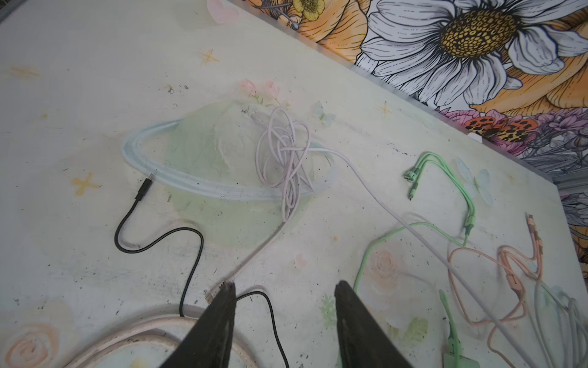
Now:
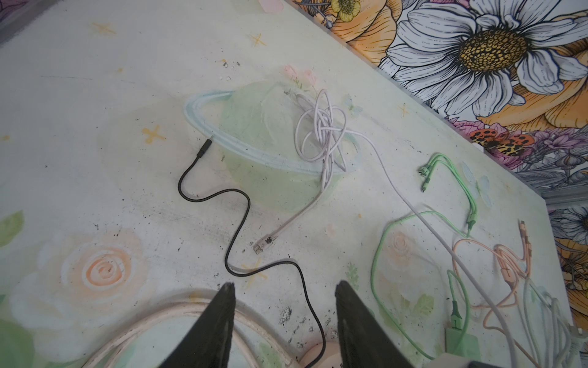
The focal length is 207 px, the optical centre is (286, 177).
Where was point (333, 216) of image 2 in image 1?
[303, 244]
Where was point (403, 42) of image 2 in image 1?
[377, 35]
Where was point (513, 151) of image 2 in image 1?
[515, 137]
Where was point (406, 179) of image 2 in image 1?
[390, 188]
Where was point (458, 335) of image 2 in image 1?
[456, 362]
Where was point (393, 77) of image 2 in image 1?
[373, 73]
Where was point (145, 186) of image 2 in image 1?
[76, 245]
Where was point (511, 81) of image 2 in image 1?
[503, 64]
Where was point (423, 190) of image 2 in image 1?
[410, 198]
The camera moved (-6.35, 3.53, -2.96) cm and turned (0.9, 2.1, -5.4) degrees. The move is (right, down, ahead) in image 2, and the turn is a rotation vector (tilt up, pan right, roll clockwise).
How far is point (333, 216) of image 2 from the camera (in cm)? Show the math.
Match in image 1: (303, 244)
Lens distortion: small
With the camera's turn undone = (303, 244) rotated by (-0.9, -2.1, 5.4) degrees = (289, 248)
Disparity in x = 289 - 333 = -44 px
Pixels from centre = 289 - 286 = 3 px
Depth = (focal length * move right - pixels from centre * move ahead) / disparity = (207 * (-6.35) - 3 * (-2.96)) / (-44) = (-1314.45 - (-8.88)) / (-44) = -1305.57 / (-44) = 29.7 cm
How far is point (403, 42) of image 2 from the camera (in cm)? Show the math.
Match in image 1: (377, 35)
Lens distortion: small, but non-square pixels can throw off triangulation
Depth ~ 42.9 cm
